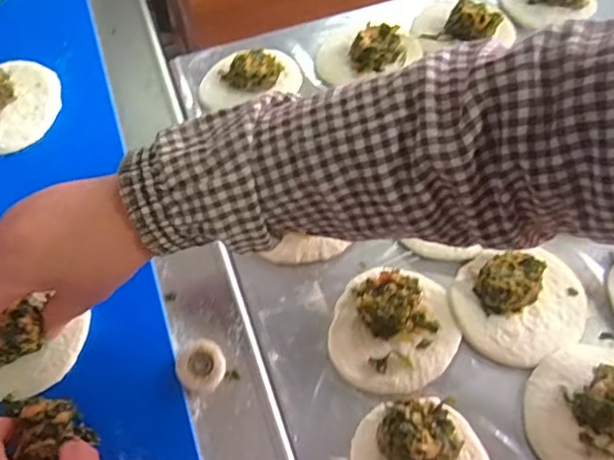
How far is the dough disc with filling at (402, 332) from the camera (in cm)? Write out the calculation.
Endpoints: (327, 335), (461, 335)
Actual size ≈ 9.5 cm
Size in the image = 461 - 327 = 134 px
Focal length ≈ 570 px
Distance = focal length × actual size / size in the image = 570 × 9.5 / 134 = 40.4 cm
